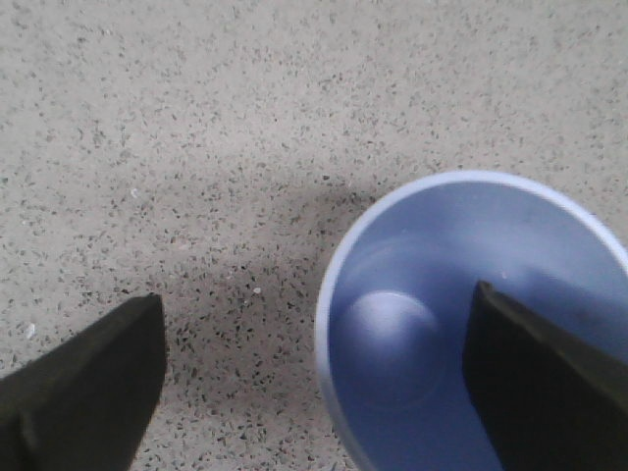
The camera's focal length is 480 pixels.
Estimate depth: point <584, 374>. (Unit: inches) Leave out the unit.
2.9
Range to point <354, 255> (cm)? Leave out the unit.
12.6
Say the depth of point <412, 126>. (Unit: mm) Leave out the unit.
240
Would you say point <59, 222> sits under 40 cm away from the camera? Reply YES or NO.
YES.
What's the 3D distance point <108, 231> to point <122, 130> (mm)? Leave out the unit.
49
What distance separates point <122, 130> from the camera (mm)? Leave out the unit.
228
